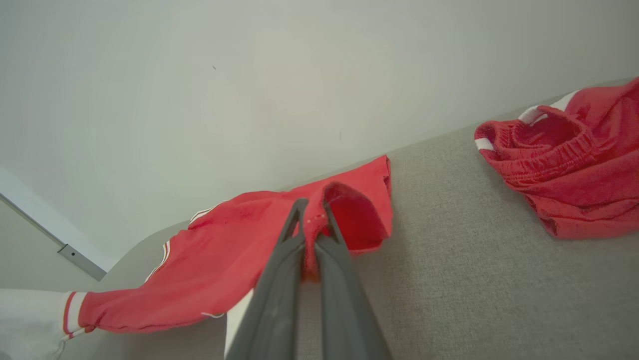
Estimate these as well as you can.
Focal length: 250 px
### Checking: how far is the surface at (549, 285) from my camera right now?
about 14.3 cm

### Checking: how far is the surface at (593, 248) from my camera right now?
about 14.6 cm

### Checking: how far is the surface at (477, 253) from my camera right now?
about 17.7 cm

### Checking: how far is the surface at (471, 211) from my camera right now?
about 20.7 cm

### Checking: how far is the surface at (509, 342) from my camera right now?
about 13.1 cm

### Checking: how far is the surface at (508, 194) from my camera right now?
about 20.4 cm

